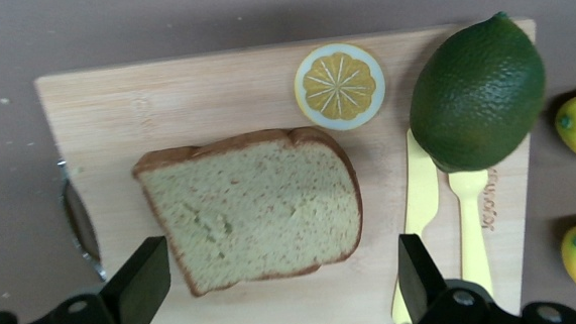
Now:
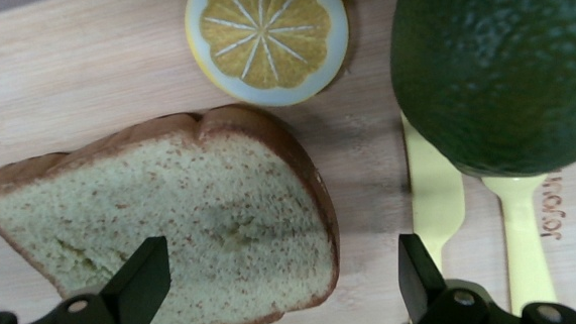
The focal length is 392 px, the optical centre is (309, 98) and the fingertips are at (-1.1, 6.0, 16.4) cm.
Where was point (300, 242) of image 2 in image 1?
[341, 214]
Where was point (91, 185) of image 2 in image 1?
[219, 167]
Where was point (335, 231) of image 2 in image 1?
[362, 210]
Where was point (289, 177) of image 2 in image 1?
[342, 171]
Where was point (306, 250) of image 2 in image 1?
[344, 220]
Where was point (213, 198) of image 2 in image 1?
[294, 181]
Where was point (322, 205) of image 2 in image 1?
[358, 191]
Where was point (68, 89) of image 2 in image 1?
[210, 107]
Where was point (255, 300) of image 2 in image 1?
[303, 254]
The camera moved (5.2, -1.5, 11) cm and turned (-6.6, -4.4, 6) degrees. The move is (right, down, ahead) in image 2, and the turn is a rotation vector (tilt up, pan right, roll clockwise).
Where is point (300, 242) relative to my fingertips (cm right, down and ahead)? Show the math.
Same point in image 1: (341, 214)
Lens distortion: small
With the camera's turn undone = (341, 214) rotated by (6.6, 4.4, -6) degrees = (380, 162)
Parallax in x = 380 - 300 = 80 px
Pixels from centre = 380 - 309 = 71 px
Depth = (focal length * move right - pixels from centre * move ahead) / parallax = (392 * 5.2 - 71 * 11) / 80 = (2038.4 - 781) / 80 = 1257.4 / 80 = 15.7 cm
Right of the camera = (x - centre x) * depth / focal length = (300 - 309) * 15.7 / 392 = -0.4 cm
Down from the camera = (y - centre y) * depth / focal length = (242 - 98) * 15.7 / 392 = 5.8 cm
From the fingertips = (right, down, depth) - fingertips = (-0.4, 5.8, 15.7) - (-1.1, 6.0, 16.4) = (0.7, -0.2, -0.7) cm
Between the fingers? yes
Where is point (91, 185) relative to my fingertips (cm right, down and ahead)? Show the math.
Same point in image 1: (219, 167)
Lens distortion: small
With the camera's turn undone = (219, 167) rotated by (6.6, 4.4, -6) degrees = (256, 128)
Parallax in x = 256 - 91 = 165 px
Pixels from centre = 256 - 309 = -53 px
Depth = (focal length * move right - pixels from centre * move ahead) / parallax = (392 * 5.2 - (-53) * 11) / 165 = (2038.4 - (-583)) / 165 = 2621.4 / 165 = 15.9 cm
Right of the camera ≈ -9.0 cm
Down from the camera ≈ 3.6 cm
From the fingertips = (right, down, depth) - fingertips = (-9.0, 3.6, 15.9) - (-1.1, 6.0, 16.4) = (-7.9, -2.4, -0.5) cm
Between the fingers? no
